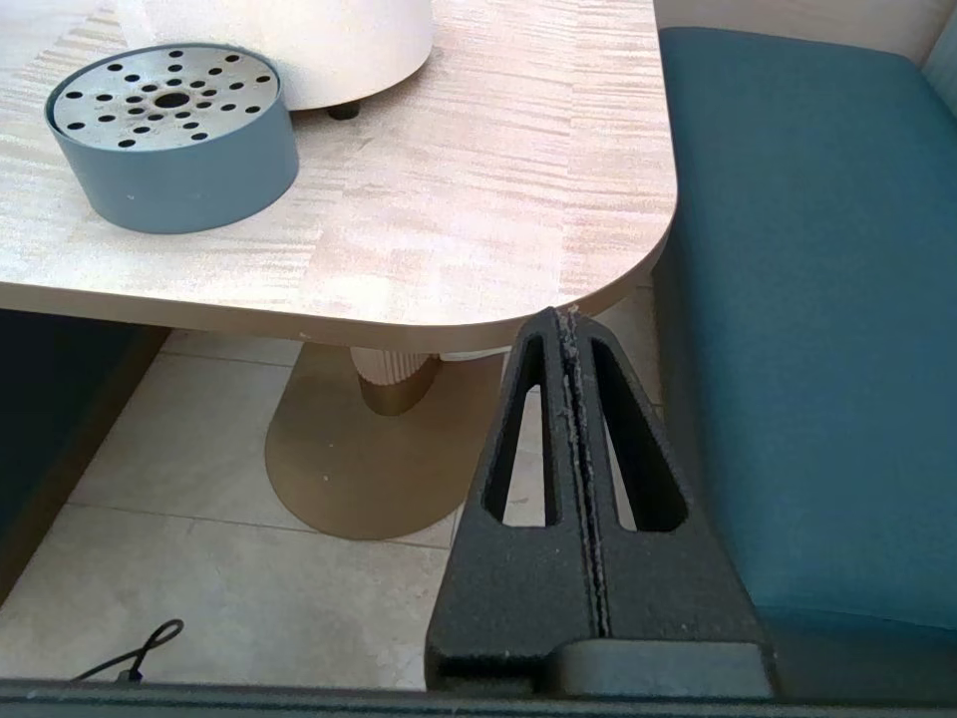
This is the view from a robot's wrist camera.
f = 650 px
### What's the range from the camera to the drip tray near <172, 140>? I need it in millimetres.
~322 millimetres

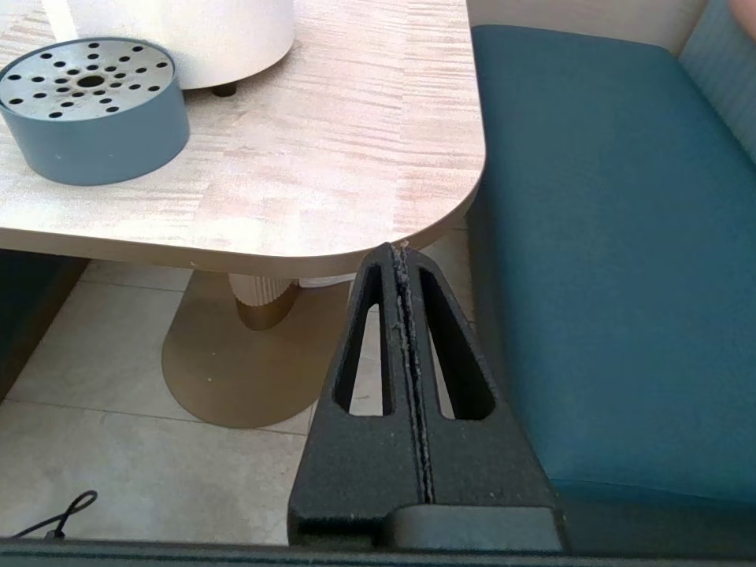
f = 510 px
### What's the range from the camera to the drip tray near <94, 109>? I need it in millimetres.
~330 millimetres

